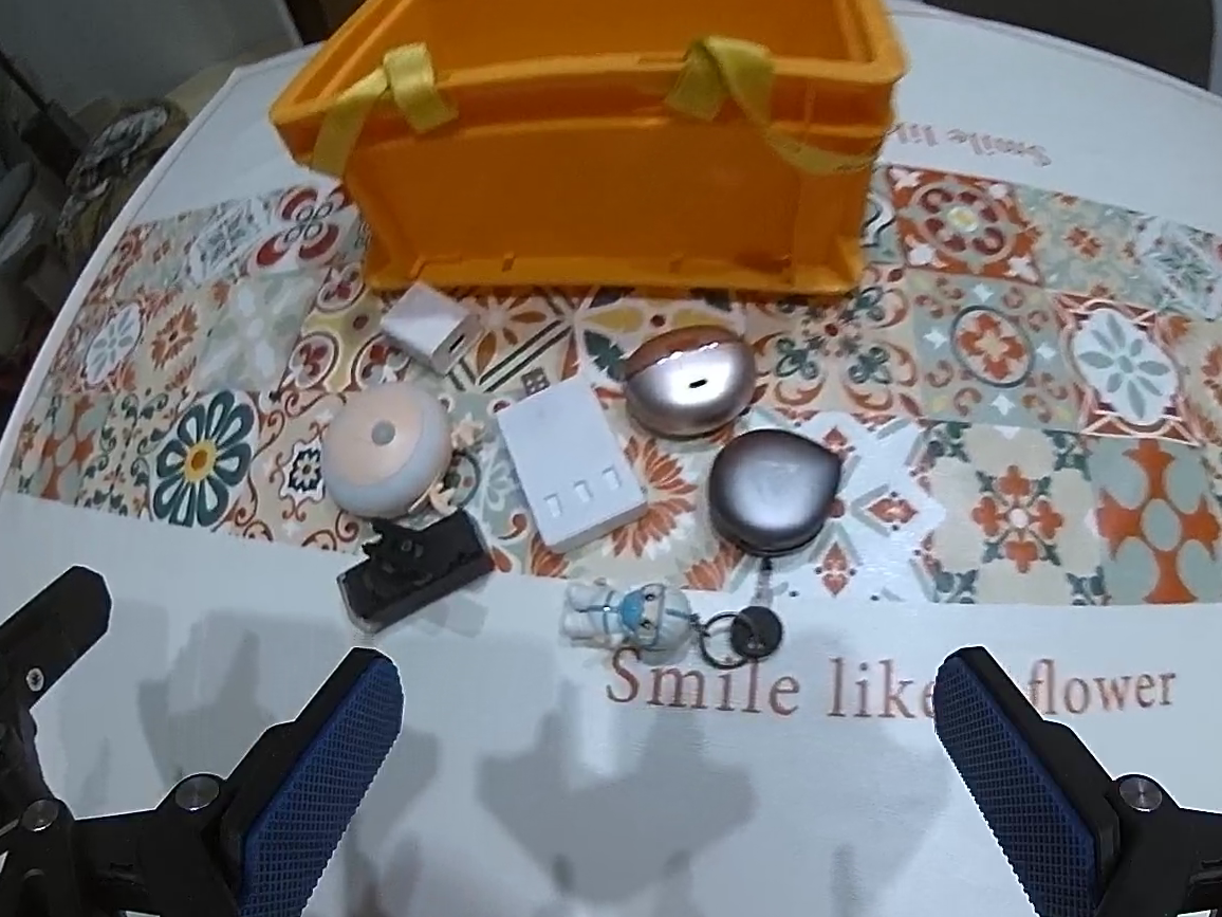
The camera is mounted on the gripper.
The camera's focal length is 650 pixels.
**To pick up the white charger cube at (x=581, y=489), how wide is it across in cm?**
4.8 centimeters

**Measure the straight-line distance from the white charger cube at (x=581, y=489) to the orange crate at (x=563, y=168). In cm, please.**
14.8 centimeters

